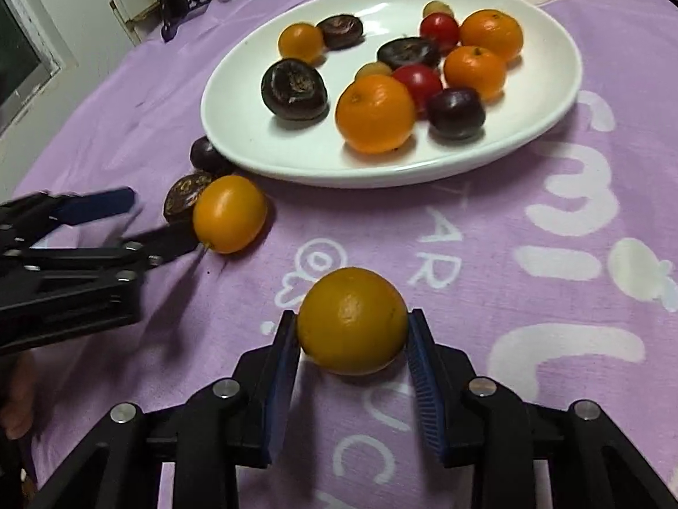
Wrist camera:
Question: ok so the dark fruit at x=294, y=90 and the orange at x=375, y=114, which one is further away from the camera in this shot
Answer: the dark fruit

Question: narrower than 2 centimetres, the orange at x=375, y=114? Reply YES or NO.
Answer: NO

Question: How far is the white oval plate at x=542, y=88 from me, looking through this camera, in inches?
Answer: 7.3 inches

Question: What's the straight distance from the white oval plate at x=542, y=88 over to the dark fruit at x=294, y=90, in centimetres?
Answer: 15.3 centimetres

